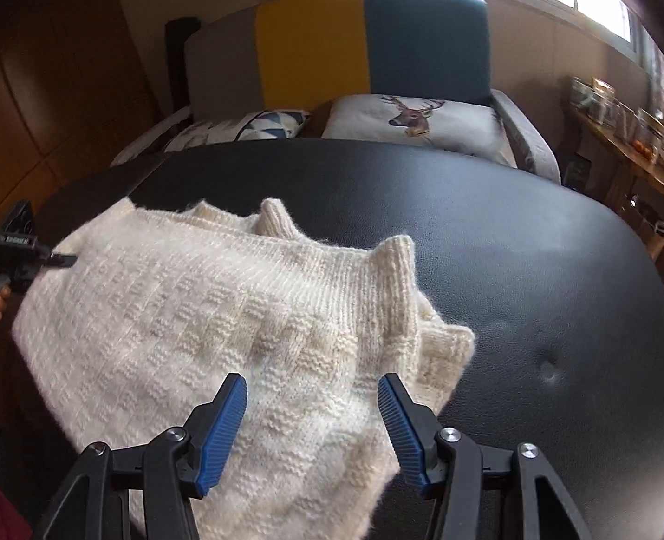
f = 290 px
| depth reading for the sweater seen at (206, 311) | 17.5 centimetres |
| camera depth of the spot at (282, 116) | 80.5 centimetres |
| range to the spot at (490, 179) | 32.0 centimetres |
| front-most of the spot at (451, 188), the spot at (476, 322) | The spot at (476, 322) |
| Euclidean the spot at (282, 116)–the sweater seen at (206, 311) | 81.8 centimetres |
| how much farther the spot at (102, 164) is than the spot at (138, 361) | 87.6 centimetres |
